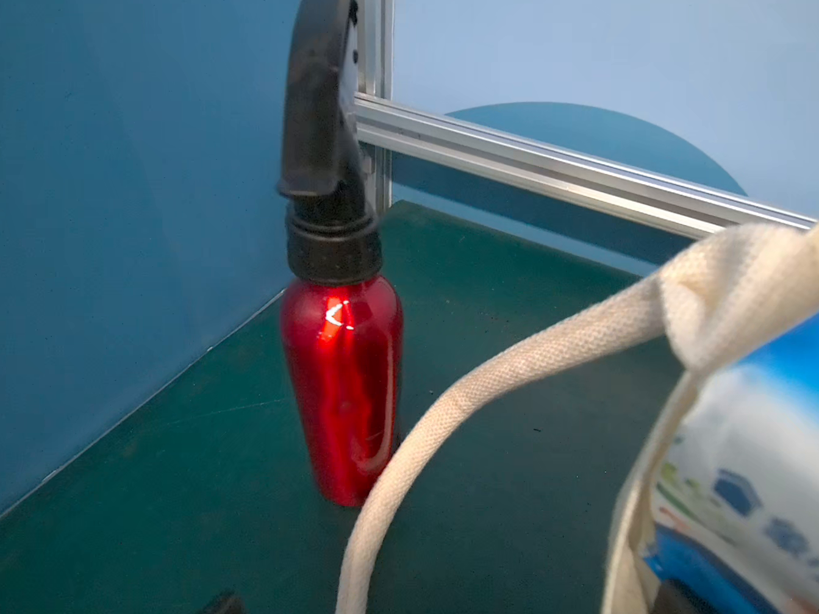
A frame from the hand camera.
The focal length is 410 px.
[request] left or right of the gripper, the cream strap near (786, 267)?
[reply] right
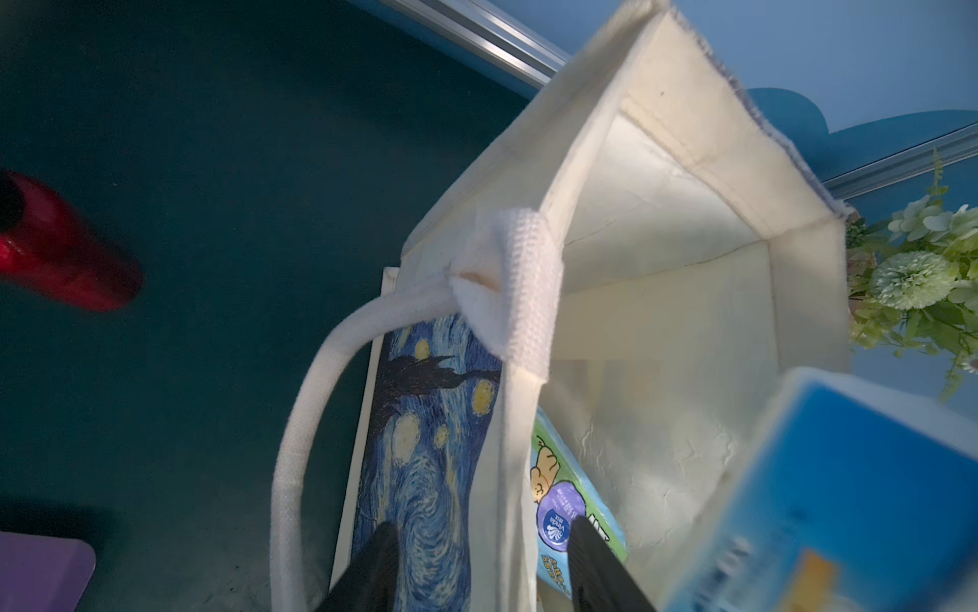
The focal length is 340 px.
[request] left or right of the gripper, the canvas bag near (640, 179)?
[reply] right
